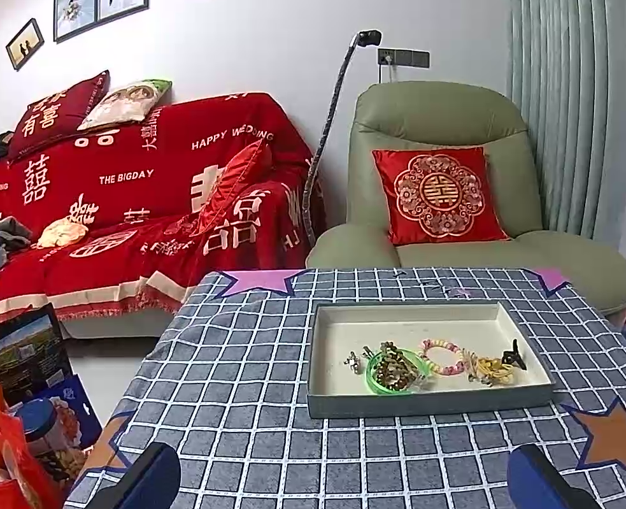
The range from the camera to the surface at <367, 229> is 124 cm.
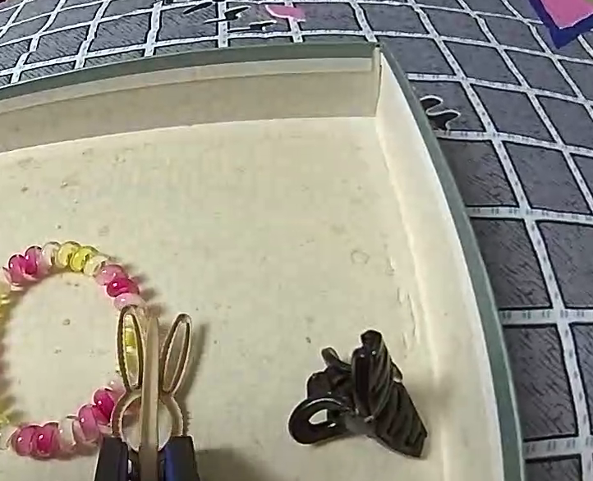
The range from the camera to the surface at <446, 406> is 13 cm.
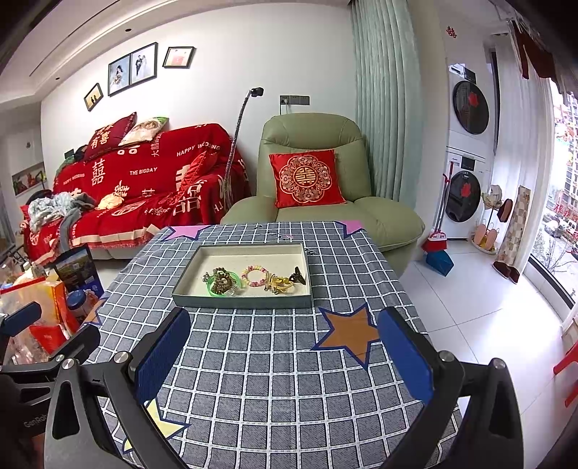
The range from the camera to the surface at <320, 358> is 33 cm.
